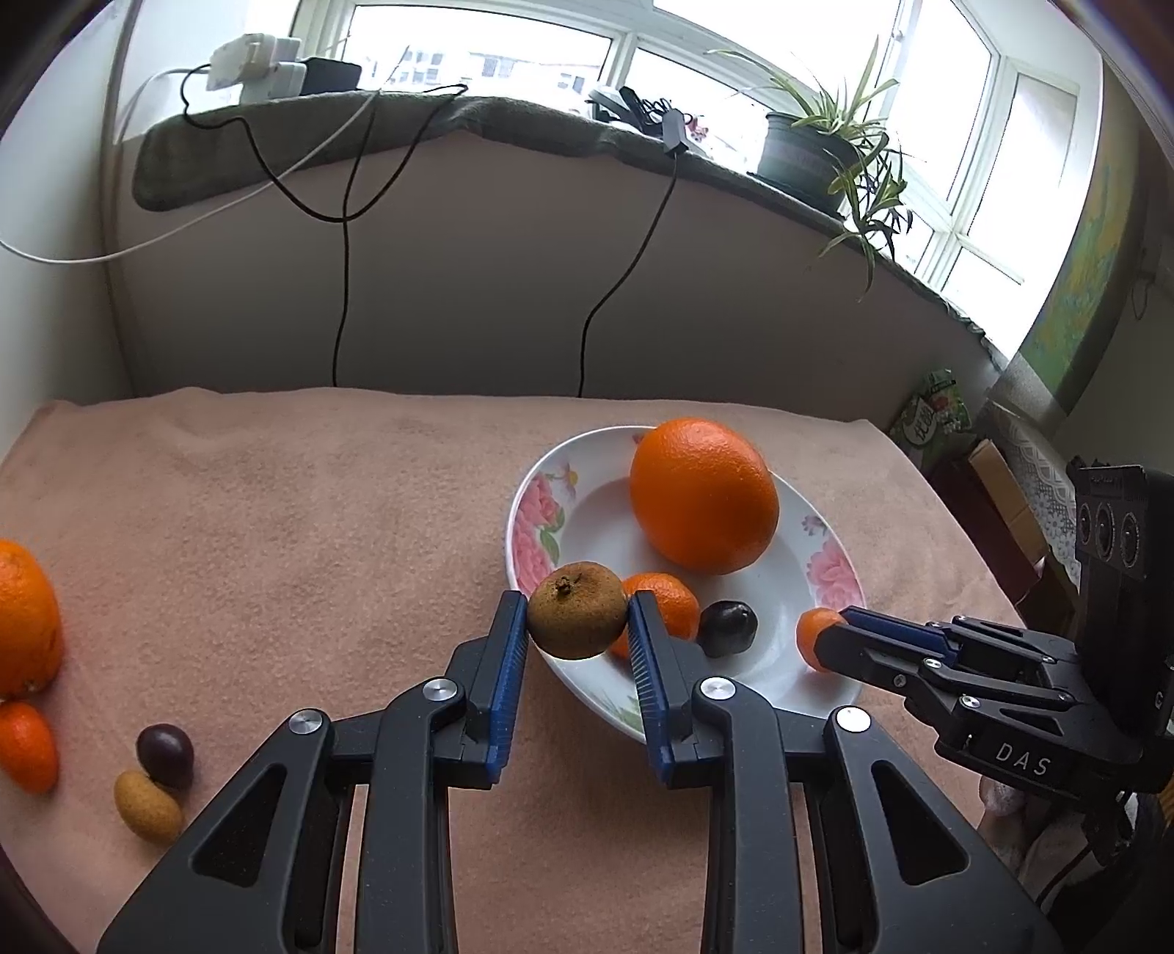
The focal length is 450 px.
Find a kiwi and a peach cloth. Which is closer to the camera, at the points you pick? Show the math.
Kiwi: pixel (577, 614), depth ≈ 10.8 cm
Peach cloth: pixel (246, 561), depth ≈ 15.7 cm
Depths: 10.8 < 15.7
Closer to the camera: kiwi
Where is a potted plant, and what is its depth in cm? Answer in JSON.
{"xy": [808, 170], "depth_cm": 39.2}
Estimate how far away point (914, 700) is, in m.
0.111
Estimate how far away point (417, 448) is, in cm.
23.4
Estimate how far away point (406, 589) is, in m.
0.173
